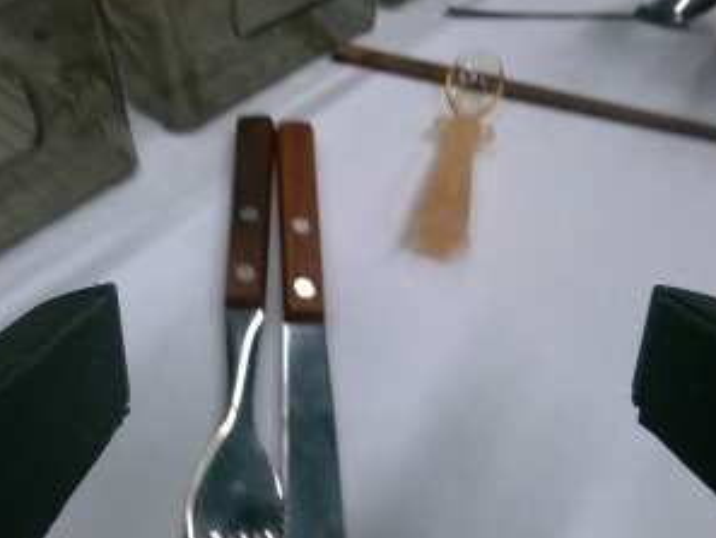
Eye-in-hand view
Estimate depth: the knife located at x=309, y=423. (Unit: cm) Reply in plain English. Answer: In camera coordinates, the knife located at x=309, y=423 has a depth of 14.7 cm.
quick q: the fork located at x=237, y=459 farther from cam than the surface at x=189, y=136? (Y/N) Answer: N
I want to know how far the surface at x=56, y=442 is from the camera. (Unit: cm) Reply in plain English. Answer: Along the camera's viewing axis, the surface at x=56, y=442 is 6.6 cm out.
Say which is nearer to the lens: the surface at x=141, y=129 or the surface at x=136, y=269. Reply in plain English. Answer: Comparing the surface at x=141, y=129 with the surface at x=136, y=269, the nearer to the camera is the surface at x=136, y=269.
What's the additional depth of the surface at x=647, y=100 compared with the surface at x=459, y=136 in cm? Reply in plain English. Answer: Subtracting the depth of the surface at x=459, y=136 from that of the surface at x=647, y=100 gives 6.0 cm.
